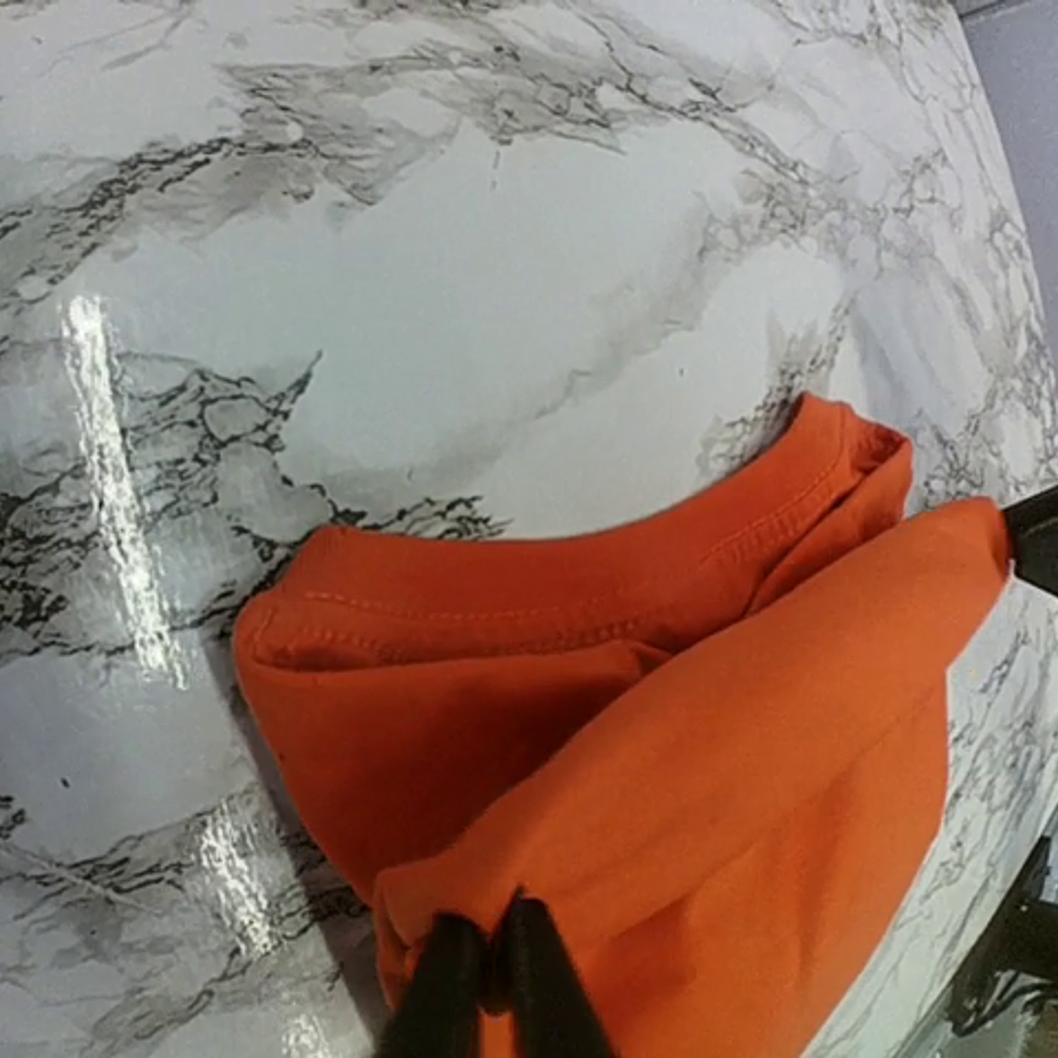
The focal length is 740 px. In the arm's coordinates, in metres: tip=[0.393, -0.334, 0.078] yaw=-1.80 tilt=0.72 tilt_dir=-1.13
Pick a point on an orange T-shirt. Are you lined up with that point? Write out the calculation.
Orange T-shirt: at (611, 662)
Spot straight below the gripper: (333, 809)
Offset right in the picture: about 0.067 m
Offset up in the picture: about 0.025 m
Picture right, in the arm's axes = (cos(yaw), sin(yaw)) = (cos(-1.80), sin(-1.80)) = (-0.227, -0.974)
Picture up, in the arm's axes = (-sin(yaw), cos(yaw)) = (0.974, -0.227)
Move = offset right * picture right + offset up * picture up = 0.067 * (-0.227, -0.974) + 0.025 * (0.974, -0.227) = (0.009, -0.071) m
Target = tip + move = (0.393, -0.334) + (0.009, -0.071) = (0.402, -0.405) m
Length of the move = sqrt(0.009^2 + (-0.071)^2) = 0.072 m
Lined up (within 0.02 m)? 0.072 >= 0.02, so no
